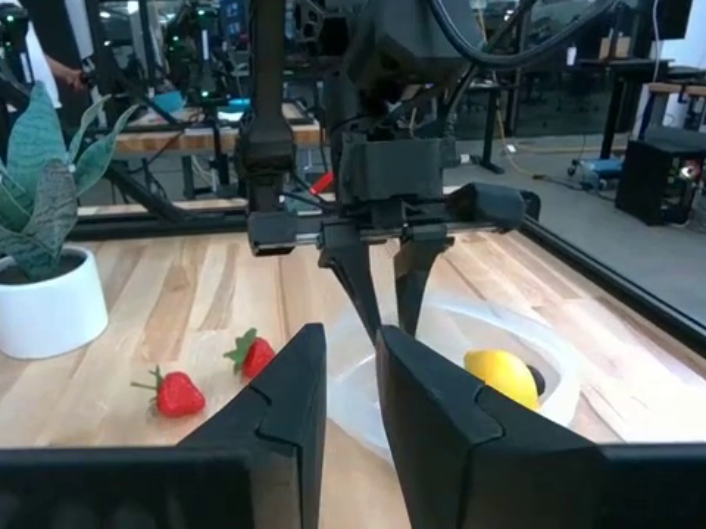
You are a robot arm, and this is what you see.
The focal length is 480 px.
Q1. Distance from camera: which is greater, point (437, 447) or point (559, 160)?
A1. Between point (437, 447) and point (559, 160), the greater distance from the camera belongs to point (559, 160).

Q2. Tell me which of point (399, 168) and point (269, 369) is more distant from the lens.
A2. Of the two, point (399, 168) and point (269, 369), the farther is point (399, 168).

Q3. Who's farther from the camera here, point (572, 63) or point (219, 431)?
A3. Out of point (572, 63) and point (219, 431), the one further from the camera is point (572, 63).

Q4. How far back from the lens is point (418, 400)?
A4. From the look of it, point (418, 400) is 79 mm from the camera.

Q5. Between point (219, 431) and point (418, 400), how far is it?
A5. A straight line from point (418, 400) to point (219, 431) would be 34 mm long.

